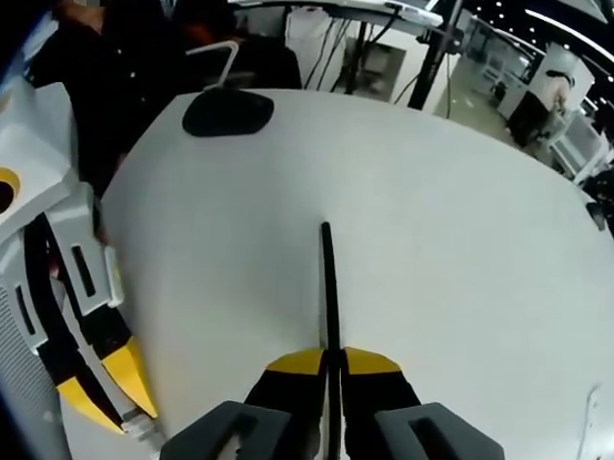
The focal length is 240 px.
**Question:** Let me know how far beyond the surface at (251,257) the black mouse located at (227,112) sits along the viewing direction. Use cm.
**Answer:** Estimated 5.3 centimetres.

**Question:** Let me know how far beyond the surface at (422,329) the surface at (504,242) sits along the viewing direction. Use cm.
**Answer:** Estimated 4.4 centimetres.

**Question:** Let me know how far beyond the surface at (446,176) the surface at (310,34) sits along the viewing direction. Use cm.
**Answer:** Estimated 94.3 centimetres.

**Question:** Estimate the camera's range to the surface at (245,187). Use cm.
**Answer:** Approximately 18.0 centimetres.

